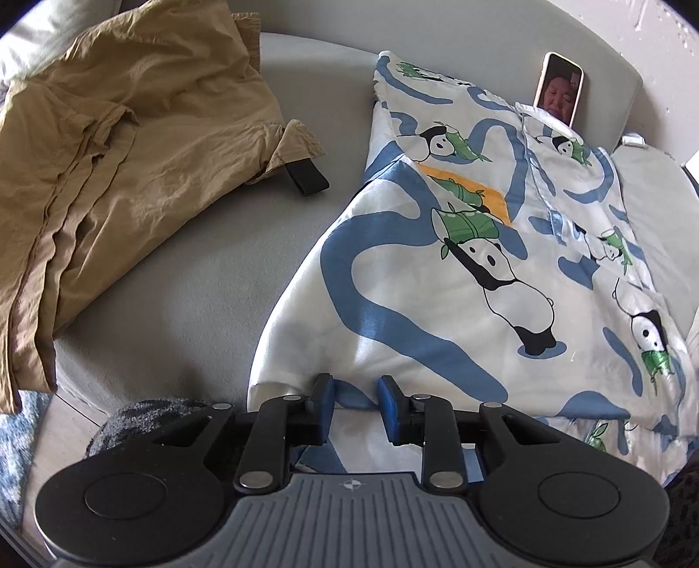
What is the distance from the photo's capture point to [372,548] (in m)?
0.04

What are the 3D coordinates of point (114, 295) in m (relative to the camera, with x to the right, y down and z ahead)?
(-0.137, -0.006, 0.148)

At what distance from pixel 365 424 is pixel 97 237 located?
176 mm

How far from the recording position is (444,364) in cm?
16.5

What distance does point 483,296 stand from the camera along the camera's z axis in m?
0.20

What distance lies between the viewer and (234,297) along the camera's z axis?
16.5 cm

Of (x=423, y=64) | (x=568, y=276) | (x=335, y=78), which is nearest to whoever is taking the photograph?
(x=568, y=276)

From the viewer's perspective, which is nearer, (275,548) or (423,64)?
(275,548)

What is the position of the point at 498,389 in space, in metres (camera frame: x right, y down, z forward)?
(0.081, 0.047, 0.166)

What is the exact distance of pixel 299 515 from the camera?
0.05 m

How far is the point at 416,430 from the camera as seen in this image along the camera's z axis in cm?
9.6

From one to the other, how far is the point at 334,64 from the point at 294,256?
13.72 inches

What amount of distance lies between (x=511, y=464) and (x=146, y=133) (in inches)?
11.76

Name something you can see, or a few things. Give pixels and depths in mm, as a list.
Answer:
- tan garment (131,144): 183 mm
- phone (559,87): 397 mm
- grey sofa seat (210,262): 171 mm

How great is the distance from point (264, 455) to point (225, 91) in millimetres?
312

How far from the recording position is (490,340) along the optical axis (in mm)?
183

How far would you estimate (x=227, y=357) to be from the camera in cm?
15.5

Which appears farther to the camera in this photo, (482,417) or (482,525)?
(482,417)
